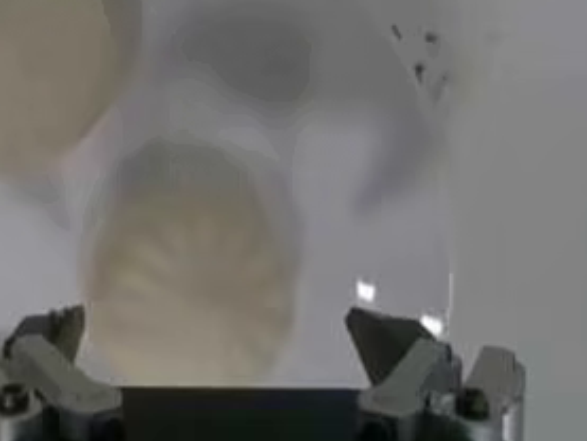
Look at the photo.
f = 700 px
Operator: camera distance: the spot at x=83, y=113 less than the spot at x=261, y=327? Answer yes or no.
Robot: yes
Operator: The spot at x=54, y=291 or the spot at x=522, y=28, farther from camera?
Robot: spot at x=522, y=28
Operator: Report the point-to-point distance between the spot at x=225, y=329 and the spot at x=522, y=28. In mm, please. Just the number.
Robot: 184
